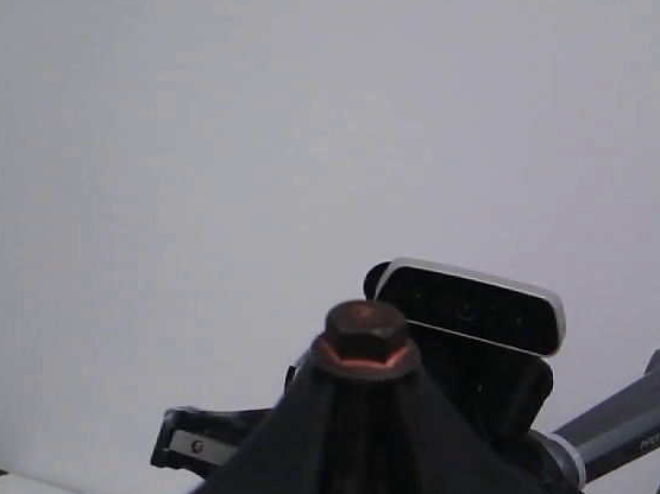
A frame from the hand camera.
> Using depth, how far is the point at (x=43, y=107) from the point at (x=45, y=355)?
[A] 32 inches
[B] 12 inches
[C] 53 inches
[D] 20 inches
B
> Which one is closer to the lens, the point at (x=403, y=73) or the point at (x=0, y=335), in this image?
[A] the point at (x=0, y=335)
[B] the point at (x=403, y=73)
B
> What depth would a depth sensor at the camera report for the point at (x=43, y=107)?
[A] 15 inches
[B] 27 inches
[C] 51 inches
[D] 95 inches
B
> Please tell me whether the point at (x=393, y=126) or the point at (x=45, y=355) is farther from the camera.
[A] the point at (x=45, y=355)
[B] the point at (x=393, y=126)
A
